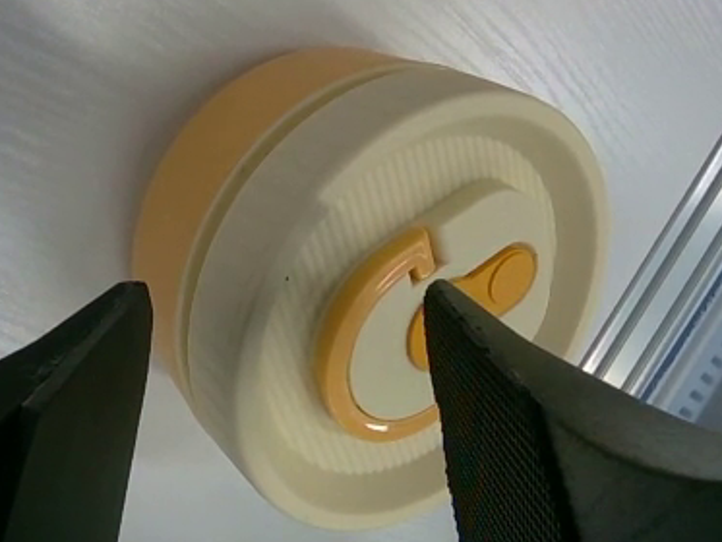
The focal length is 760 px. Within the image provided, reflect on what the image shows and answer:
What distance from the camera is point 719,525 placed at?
2.02 inches

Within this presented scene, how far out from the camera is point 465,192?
177 millimetres

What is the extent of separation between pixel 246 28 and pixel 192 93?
0.89 inches

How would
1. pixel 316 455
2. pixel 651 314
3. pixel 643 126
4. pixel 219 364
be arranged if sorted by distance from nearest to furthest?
pixel 219 364 → pixel 316 455 → pixel 643 126 → pixel 651 314

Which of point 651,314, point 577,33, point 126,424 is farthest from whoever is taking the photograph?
point 651,314

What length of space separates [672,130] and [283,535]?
0.23 meters

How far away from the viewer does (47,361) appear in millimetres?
100

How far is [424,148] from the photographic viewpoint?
0.16 meters

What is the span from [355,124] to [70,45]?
0.07 metres

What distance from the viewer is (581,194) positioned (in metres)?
0.20

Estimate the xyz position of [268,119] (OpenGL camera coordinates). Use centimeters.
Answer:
(-2.1, 3.4, -16.6)

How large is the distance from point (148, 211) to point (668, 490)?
0.16 metres

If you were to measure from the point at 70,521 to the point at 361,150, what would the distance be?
8.7cm

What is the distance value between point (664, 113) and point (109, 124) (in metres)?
0.24

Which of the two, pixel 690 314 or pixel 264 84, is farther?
pixel 690 314

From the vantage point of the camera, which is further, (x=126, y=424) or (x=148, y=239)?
(x=148, y=239)

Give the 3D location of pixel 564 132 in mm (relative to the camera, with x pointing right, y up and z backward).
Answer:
(47, 33, -182)

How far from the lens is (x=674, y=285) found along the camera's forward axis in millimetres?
385

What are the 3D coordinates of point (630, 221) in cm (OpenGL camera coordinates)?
(11.6, 2.2, -34.1)

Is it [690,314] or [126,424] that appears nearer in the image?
[126,424]

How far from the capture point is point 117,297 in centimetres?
13.1

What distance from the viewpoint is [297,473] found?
0.592ft

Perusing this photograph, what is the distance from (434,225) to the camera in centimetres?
17.1
